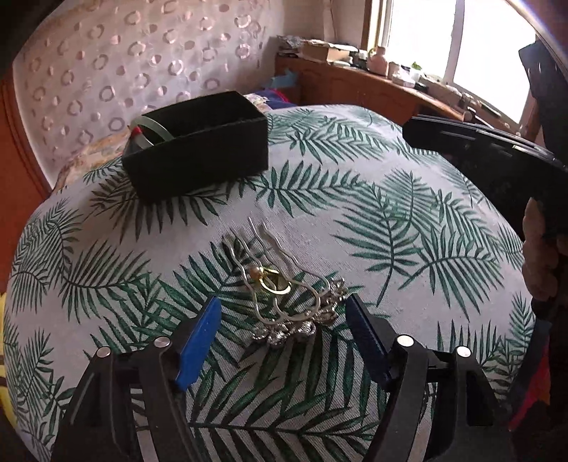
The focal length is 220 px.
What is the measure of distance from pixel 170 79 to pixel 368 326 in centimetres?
211.0

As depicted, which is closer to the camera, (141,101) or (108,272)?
(108,272)

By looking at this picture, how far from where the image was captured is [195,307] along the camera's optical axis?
0.403 ft

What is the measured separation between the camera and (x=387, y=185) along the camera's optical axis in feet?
0.670

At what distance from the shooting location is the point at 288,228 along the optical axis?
0.536 feet

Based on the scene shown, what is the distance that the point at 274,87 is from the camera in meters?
1.447

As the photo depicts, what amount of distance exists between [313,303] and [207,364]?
7.3cm

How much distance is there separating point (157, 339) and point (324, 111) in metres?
0.385

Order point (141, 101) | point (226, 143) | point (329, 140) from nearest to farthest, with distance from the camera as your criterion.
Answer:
1. point (226, 143)
2. point (329, 140)
3. point (141, 101)

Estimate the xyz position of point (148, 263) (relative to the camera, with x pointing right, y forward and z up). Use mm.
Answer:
(-100, 139, -16)

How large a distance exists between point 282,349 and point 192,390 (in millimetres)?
57

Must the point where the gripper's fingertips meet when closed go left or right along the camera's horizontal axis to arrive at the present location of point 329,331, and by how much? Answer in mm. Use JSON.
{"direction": "right", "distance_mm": 27}

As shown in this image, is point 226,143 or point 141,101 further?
point 141,101

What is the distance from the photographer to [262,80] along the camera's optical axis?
1700mm

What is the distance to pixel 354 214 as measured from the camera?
6.90 inches

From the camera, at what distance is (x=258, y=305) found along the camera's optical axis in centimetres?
12.7

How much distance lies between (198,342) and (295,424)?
2.66 inches

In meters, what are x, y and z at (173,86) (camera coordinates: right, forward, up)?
(-0.957, 1.352, 1.340)

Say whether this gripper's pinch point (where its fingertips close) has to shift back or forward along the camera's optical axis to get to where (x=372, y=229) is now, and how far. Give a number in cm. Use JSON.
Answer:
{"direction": "forward", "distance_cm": 3.6}

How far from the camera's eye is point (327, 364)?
0.349 feet

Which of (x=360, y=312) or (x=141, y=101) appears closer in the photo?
(x=360, y=312)

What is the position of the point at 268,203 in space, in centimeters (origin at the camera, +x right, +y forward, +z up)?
(-1.3, 17.9, 3.2)

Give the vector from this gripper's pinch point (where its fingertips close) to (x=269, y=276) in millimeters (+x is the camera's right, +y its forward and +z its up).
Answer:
(-9, 8, 13)

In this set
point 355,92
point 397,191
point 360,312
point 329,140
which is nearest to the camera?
point 360,312

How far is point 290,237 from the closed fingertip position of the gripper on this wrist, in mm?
47

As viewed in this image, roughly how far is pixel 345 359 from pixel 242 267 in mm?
86

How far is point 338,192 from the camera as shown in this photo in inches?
7.52
